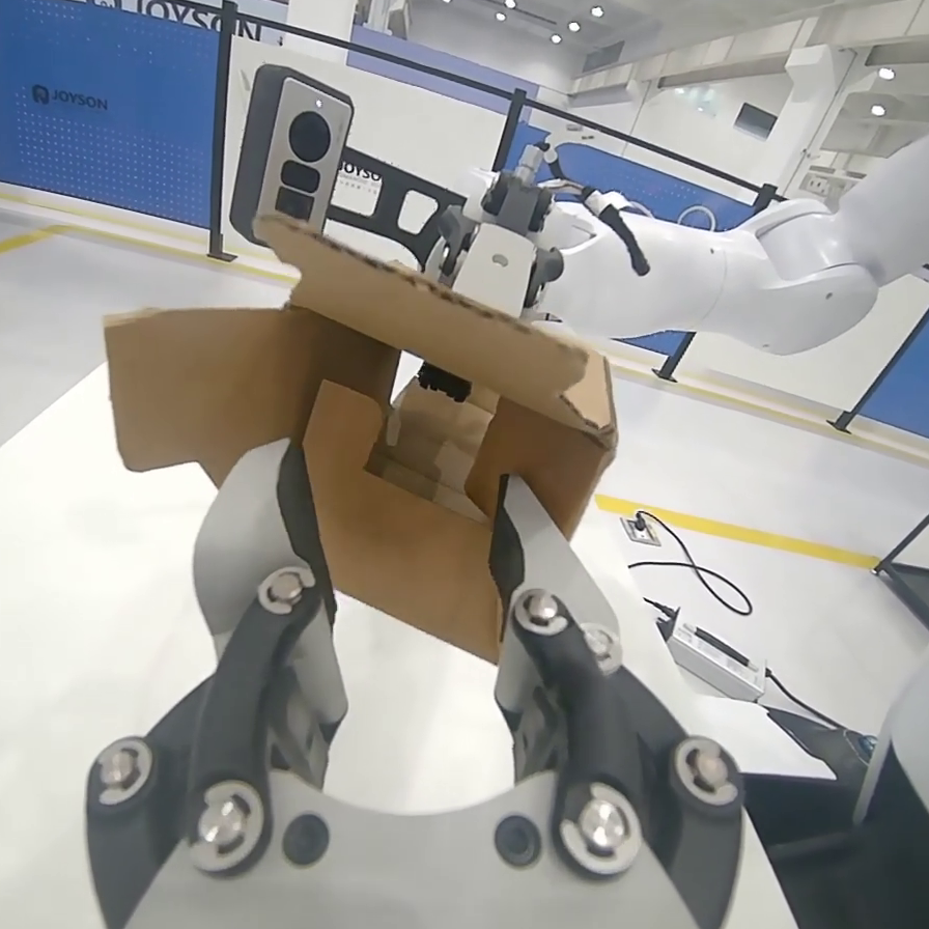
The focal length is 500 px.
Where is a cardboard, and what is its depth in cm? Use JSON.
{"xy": [206, 385], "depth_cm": 11.0}
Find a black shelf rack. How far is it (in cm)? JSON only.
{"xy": [926, 590], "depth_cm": 177.6}
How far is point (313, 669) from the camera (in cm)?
8.6
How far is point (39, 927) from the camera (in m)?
0.19
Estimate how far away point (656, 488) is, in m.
2.04
